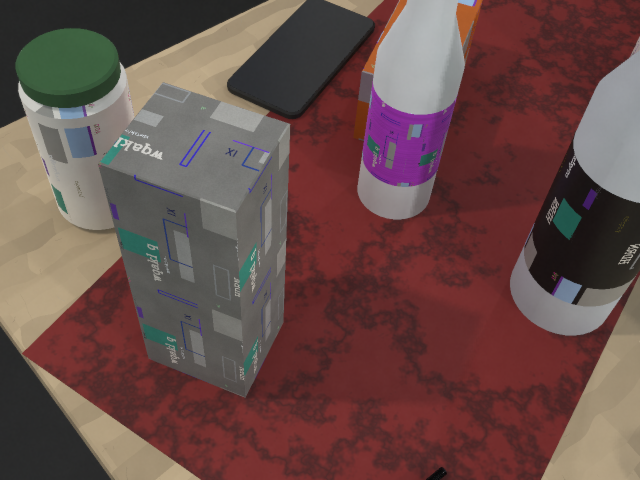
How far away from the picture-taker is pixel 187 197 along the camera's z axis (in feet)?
1.180

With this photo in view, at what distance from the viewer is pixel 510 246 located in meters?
0.602

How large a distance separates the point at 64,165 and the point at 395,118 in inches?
9.03

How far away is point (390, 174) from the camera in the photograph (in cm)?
57.2

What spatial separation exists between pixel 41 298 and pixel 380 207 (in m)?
0.262

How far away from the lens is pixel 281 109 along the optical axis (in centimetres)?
66.8

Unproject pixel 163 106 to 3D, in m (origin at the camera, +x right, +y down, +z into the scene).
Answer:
(-0.080, -0.068, 0.392)

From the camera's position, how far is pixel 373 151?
0.567 meters

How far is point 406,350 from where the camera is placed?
1.777ft

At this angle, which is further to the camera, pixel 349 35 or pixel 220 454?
pixel 349 35

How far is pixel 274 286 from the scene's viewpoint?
1.582ft

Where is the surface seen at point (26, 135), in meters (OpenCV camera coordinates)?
(-0.246, -0.088, 0.644)

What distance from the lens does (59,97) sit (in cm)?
47.8

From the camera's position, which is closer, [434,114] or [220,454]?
[220,454]

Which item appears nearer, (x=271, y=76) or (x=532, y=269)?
(x=532, y=269)

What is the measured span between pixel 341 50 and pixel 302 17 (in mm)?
59

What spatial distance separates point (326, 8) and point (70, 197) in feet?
1.107
